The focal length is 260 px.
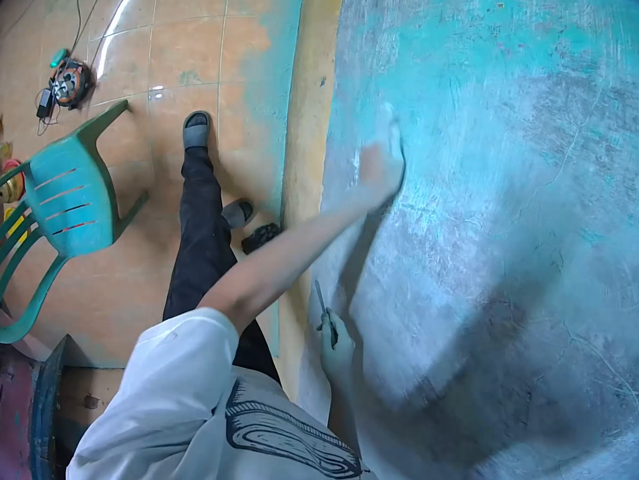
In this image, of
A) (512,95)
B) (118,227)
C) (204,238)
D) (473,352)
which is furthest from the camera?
(118,227)

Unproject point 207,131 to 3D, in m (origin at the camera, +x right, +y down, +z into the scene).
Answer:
(-0.444, -0.432, 0.920)

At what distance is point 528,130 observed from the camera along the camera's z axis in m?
0.188

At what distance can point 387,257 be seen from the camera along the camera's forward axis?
1.575ft

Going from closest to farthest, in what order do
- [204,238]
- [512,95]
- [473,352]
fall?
[512,95] → [473,352] → [204,238]

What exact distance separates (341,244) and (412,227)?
0.287 meters

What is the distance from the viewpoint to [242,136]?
1029 millimetres

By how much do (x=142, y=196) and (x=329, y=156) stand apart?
85.2 centimetres

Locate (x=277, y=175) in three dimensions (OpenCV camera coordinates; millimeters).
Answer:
(-192, -298, 1186)

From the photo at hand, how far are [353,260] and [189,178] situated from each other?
586 millimetres

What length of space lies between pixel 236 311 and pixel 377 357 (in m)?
0.374

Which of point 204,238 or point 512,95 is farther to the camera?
point 204,238

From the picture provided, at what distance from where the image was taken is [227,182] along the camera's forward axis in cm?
112.7

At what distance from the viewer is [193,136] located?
2.980ft

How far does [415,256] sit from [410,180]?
0.399 ft

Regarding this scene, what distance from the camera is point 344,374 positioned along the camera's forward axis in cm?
46.5

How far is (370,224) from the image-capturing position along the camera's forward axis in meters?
0.523

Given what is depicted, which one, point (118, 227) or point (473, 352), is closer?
point (473, 352)

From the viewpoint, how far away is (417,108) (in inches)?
13.78

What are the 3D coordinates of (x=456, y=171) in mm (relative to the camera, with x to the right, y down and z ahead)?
(177, -89, 301)

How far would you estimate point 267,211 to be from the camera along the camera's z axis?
128.0cm

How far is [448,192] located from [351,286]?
1.226 ft
